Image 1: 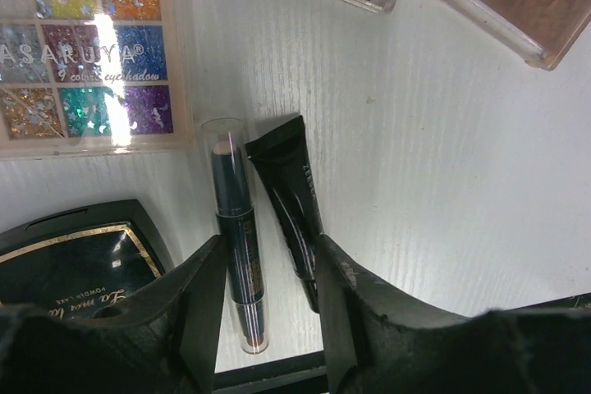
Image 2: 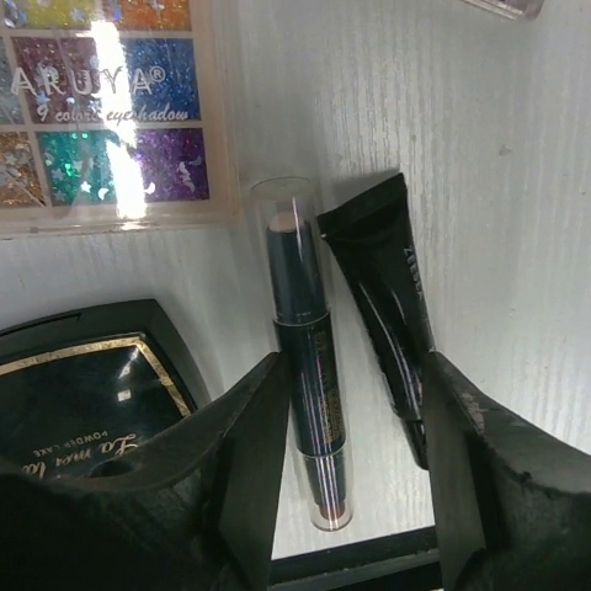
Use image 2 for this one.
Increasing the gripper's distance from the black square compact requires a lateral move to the right.
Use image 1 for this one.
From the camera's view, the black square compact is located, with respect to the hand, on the left.
